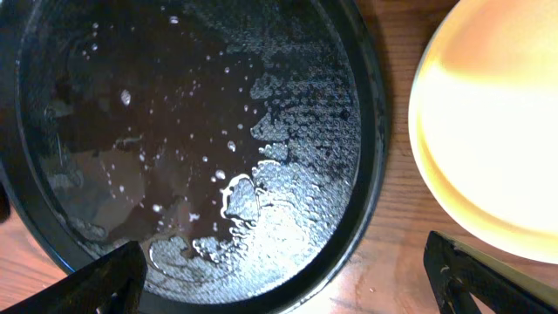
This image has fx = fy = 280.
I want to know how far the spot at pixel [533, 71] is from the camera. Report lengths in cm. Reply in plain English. It's about 17.3cm away.
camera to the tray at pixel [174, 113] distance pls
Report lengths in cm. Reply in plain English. Approximately 23.7cm.
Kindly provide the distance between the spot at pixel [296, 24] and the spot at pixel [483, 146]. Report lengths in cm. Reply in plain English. Looks like 15.1cm.
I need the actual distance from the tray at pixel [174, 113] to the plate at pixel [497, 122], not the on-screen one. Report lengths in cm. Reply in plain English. They're about 23.6cm apart.
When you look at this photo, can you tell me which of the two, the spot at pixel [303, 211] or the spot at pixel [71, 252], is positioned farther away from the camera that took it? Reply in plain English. The spot at pixel [71, 252] is further.
